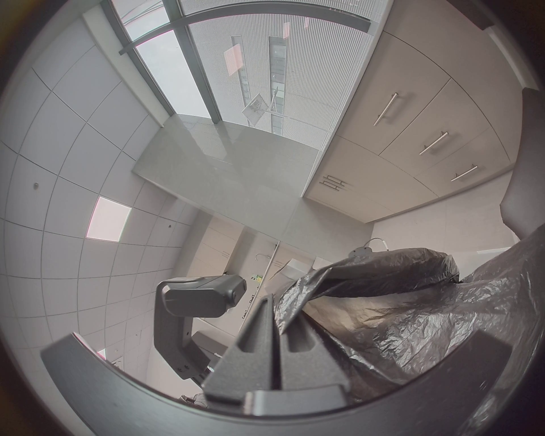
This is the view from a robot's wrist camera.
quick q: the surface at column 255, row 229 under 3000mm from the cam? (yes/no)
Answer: yes
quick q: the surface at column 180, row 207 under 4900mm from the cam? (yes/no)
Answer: yes
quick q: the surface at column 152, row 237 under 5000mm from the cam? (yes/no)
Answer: yes
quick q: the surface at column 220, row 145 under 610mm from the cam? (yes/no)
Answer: no
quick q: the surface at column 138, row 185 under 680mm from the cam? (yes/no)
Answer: no
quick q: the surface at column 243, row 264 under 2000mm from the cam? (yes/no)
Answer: no
